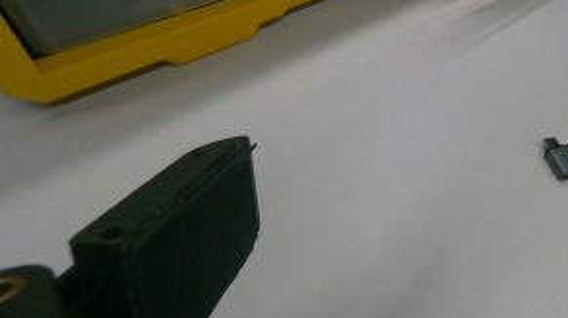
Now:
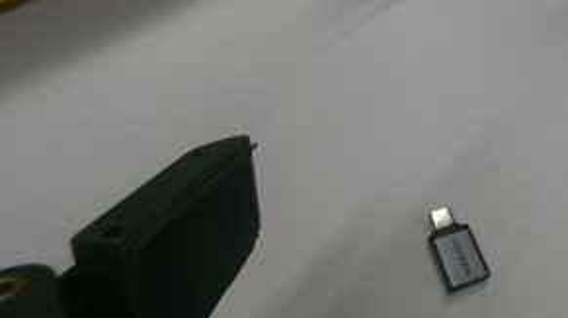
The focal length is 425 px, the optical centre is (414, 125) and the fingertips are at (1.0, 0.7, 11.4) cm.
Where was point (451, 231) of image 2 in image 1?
[558, 147]
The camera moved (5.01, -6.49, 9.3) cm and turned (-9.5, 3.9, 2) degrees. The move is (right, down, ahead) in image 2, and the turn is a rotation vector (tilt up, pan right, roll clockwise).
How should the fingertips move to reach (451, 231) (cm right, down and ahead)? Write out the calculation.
Same point in image 1: (558, 147)
Lens distortion: small
Without the rotation = (558, 147) rotated by (9.5, -3.9, -2) degrees = (527, 72)
Disparity in y = 72 − 231 = -159 px
Pixels from centre = 72 − 125 = -53 px
Depth = (focal length × move down − pixels from centre × move ahead) ÷ disparity = (425 × (-6.49) − (-53) × 9.3) ÷ (-159) = (-2758.25 − (-492.9)) ÷ (-159) = -2265.35 ÷ (-159) = 14.2 cm
Right of the camera = (x − centre x) × depth ÷ focal length = (451 − 414) × 14.2 ÷ 425 = 1.2 cm
Down from the camera = (y − centre y) × depth ÷ focal length = (231 − 125) × 14.2 ÷ 425 = 3.5 cm
From the fingertips = (right, down, depth) − fingertips = (1.2, 3.5, 14.2) − (1.0, 0.7, 11.4) = (0.2, 2.8, 2.8) cm
Is that point where the fingertips would close? no
